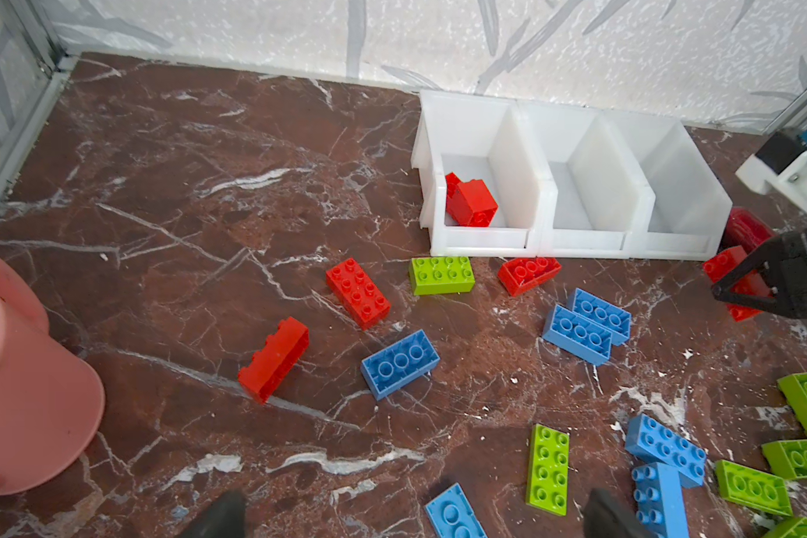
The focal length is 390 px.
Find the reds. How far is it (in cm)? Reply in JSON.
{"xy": [471, 204], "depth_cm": 40.8}
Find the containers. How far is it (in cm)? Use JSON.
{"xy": [570, 240], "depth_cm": 43.7}
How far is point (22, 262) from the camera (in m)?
0.35
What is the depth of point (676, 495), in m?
0.33
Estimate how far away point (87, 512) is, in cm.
27.3
